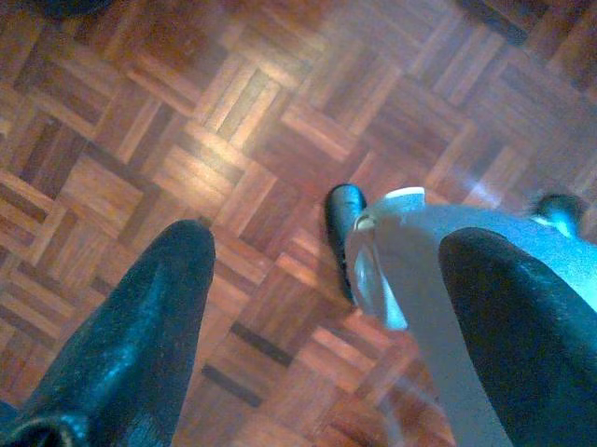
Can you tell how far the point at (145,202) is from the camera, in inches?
26.3 inches
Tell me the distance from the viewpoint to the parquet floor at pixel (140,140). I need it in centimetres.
65.4 centimetres
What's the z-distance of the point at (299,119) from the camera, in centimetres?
63.6 centimetres
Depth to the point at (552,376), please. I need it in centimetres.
6.1 centimetres
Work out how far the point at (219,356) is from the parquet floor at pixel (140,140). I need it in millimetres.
422 millimetres
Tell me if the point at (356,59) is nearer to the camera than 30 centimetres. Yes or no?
No
